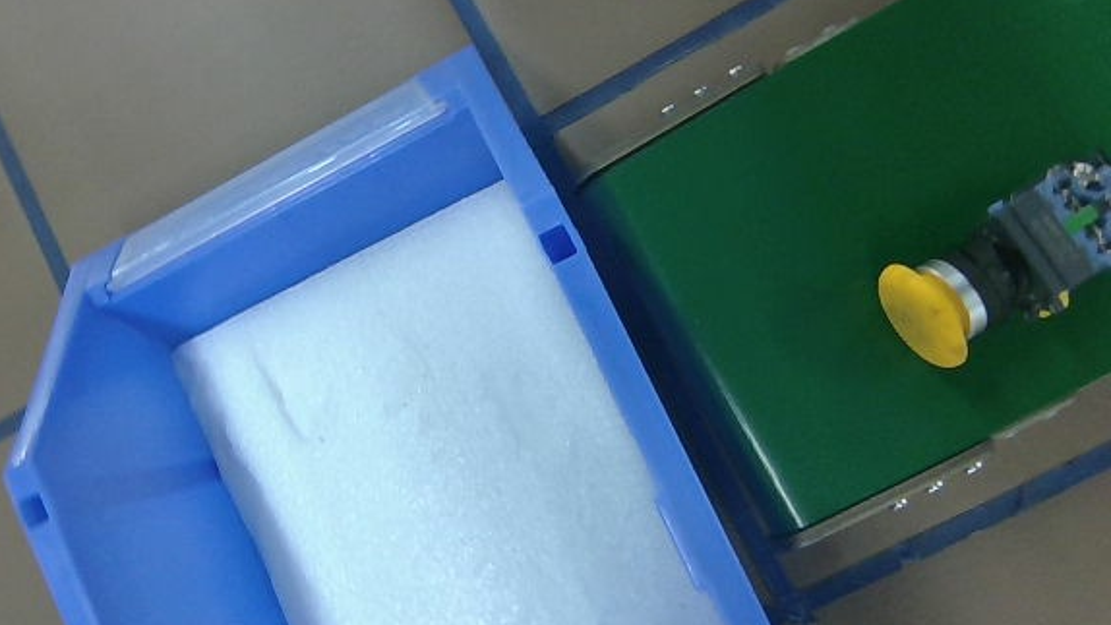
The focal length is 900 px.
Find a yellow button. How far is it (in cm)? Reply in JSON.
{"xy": [924, 306], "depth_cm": 29.6}
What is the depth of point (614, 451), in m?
0.373
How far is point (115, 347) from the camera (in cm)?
36.4
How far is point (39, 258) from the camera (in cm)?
44.8
